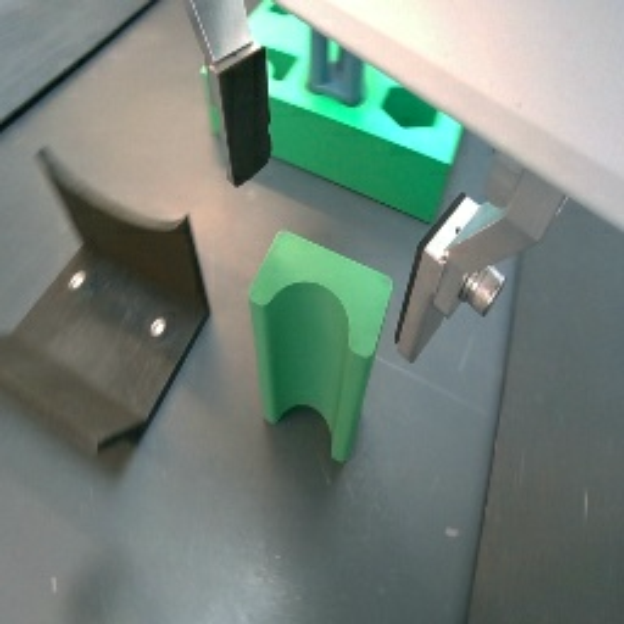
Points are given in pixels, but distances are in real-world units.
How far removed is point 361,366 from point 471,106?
101 mm

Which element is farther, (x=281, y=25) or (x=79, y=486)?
(x=281, y=25)

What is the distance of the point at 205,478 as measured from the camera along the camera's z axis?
0.768 feet

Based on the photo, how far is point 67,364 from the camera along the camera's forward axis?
0.852ft

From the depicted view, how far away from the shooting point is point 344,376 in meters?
0.178

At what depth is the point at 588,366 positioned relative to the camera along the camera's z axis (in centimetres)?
21.9

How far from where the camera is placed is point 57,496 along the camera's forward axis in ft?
0.748

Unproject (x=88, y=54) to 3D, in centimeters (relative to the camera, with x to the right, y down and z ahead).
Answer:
(-25.7, -23.0, 44.9)

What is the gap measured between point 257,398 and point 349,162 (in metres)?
0.177

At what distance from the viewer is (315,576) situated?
8.30 inches

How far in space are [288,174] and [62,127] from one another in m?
0.241

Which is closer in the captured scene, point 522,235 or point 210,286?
point 522,235

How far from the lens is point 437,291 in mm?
112

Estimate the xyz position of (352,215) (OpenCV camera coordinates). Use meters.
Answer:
(0.042, -0.064, 0.338)

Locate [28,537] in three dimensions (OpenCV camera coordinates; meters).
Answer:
(-0.160, 0.098, 0.217)

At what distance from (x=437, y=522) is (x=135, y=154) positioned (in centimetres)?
35.5

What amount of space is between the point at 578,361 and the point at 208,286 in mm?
254

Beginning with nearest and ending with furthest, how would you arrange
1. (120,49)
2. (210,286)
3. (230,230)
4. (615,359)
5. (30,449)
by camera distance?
(615,359) → (30,449) → (210,286) → (230,230) → (120,49)

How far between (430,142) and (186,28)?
356 millimetres

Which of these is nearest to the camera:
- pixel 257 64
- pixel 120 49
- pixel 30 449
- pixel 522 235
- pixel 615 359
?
pixel 522 235

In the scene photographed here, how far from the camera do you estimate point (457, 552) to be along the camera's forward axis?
217mm

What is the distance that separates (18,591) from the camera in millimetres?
206
